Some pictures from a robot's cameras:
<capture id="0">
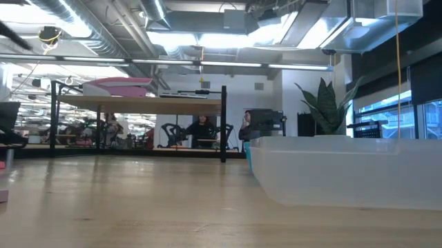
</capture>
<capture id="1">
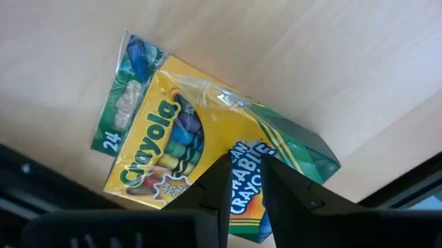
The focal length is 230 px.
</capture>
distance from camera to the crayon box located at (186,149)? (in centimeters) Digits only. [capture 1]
10.9
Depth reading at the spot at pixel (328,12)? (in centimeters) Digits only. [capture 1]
10.3
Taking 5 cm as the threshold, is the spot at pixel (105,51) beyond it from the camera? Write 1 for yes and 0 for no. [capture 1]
1
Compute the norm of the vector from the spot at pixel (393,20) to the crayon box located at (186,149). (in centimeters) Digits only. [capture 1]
11.5
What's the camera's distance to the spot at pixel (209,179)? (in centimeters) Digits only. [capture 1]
7.5
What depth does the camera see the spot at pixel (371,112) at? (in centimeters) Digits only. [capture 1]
12.8
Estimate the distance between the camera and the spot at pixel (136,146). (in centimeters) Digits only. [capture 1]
10.7
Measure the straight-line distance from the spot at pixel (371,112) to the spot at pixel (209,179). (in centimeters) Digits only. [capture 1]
10.8
